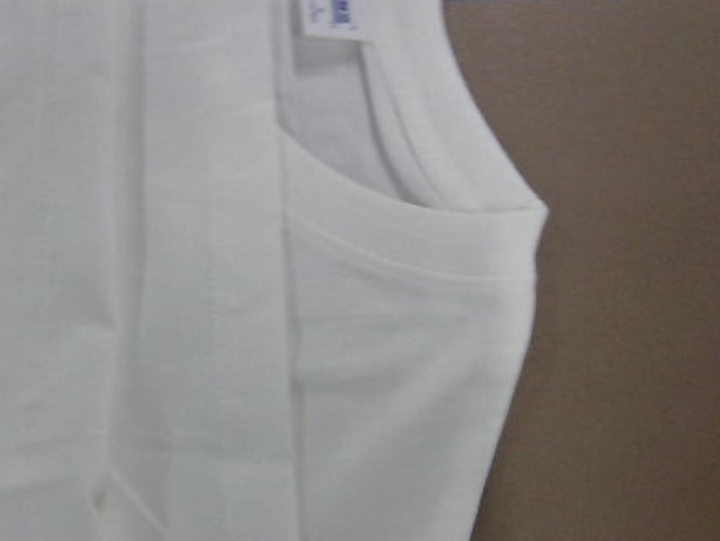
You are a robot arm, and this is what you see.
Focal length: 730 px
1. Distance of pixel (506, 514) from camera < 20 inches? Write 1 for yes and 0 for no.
1
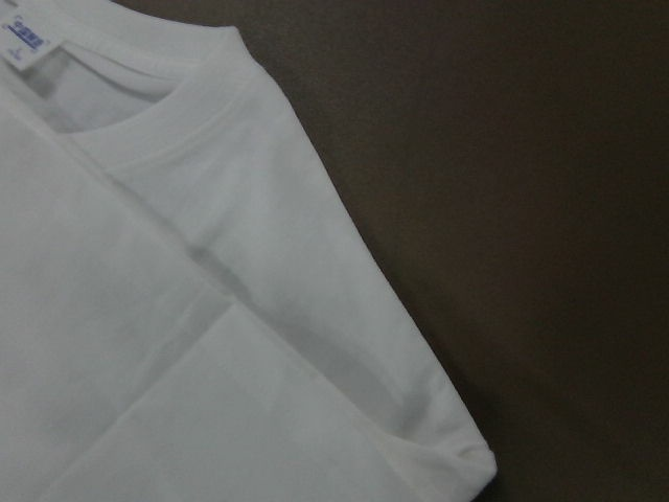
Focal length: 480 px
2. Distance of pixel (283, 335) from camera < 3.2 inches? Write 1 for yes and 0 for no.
0
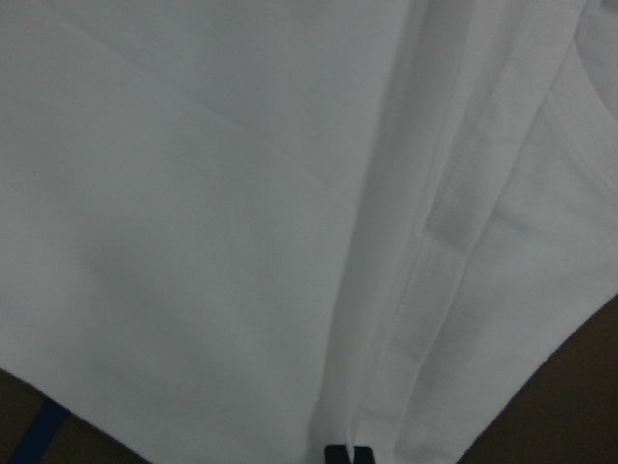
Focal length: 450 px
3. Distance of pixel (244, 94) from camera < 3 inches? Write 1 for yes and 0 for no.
0
